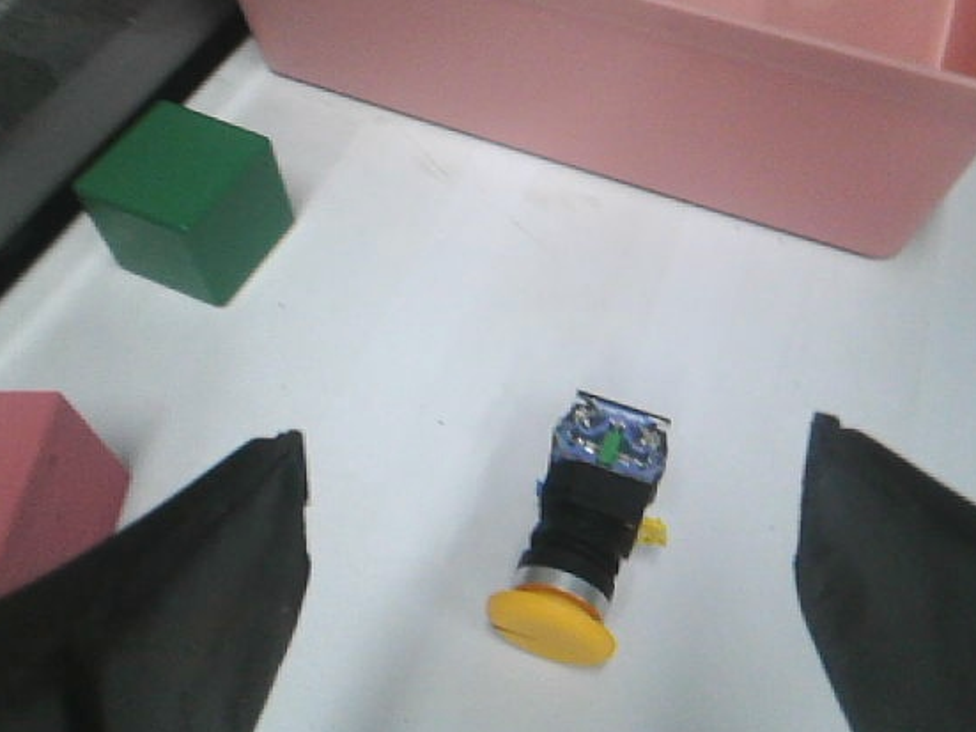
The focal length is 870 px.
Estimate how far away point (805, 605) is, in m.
0.113
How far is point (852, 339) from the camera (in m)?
0.332
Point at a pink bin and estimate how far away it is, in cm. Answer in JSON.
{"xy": [797, 68], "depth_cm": 28.6}
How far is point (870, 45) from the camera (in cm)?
42.0
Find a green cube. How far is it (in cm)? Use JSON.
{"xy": [186, 202], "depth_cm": 29.8}
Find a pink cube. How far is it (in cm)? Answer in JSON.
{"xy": [54, 484], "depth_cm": 23.9}
